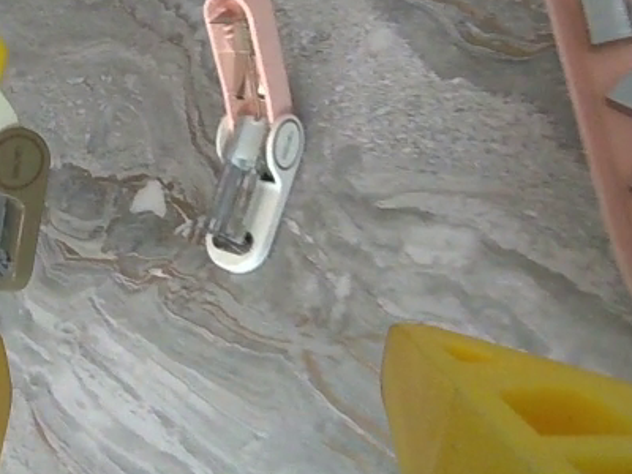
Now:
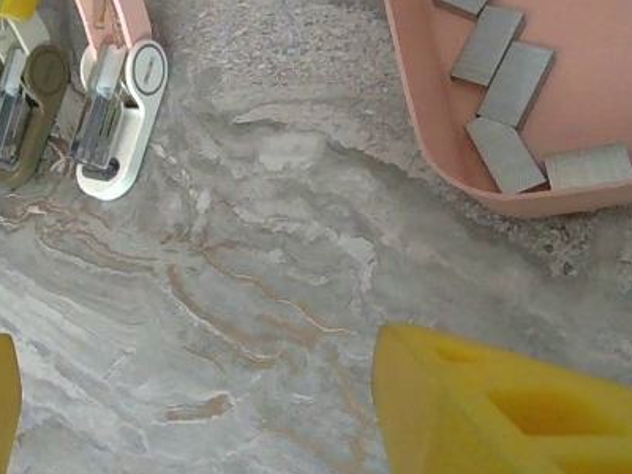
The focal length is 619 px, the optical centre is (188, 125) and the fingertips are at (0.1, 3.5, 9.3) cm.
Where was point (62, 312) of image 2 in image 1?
[188, 384]
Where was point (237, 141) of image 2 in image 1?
[380, 227]
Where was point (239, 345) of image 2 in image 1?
[384, 447]
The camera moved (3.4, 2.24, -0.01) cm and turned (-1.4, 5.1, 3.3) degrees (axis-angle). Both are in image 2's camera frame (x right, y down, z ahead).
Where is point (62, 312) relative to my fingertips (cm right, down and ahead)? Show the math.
Match in image 1: (188, 384)
Lens distortion: small
Without the rotation = (188, 384) rotated by (1.4, -5.1, -3.3) degrees = (147, 368)
Shift in x = 147 - 62 = 85 px
Pixels from centre = 147 - 188 = -41 px
Depth = (focal length * move right - pixels from centre * move ahead) / shift = (619 * 3.4 - (-41) * (-0.01)) / 85 = (2104.6 - 0.41) / 85 = 2104.19 / 85 = 24.8 cm
Right of the camera = (x - centre x) * depth / focal length = (62 - 188) * 24.8 / 619 = -5.0 cm
Down from the camera = (y - centre y) * depth / focal length = (312 - 125) * 24.8 / 619 = 7.5 cm
From the fingertips = (right, down, depth) - fingertips = (-5.0, 7.5, 24.8) - (0.1, 3.5, 9.3) = (-5.1, 4.0, 15.5) cm
Would closing now pinch that exact spot? no
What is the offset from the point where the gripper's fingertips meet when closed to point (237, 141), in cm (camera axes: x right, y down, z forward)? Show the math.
Match in image 1: (380, 227)
Lens distortion: small
Without the rotation = (380, 227) rotated by (1.4, -5.1, -3.3) degrees = (325, 200)
Shift in x = 325 - 237 = 88 px
Pixels from centre = 325 - 188 = 137 px
Depth = (focal length * move right - pixels from centre * move ahead) / shift = (619 * 3.4 - 137 * (-0.01)) / 88 = (2104.6 - (-1.37)) / 88 = 2105.97 / 88 = 23.9 cm
Right of the camera = (x - centre x) * depth / focal length = (237 - 188) * 23.9 / 619 = 1.9 cm
Down from the camera = (y - centre y) * depth / focal length = (141 - 125) * 23.9 / 619 = 0.6 cm
From the fingertips = (right, down, depth) - fingertips = (1.9, 0.6, 23.9) - (0.1, 3.5, 9.3) = (1.8, -2.9, 14.6) cm
Would closing now pinch that exact spot? no
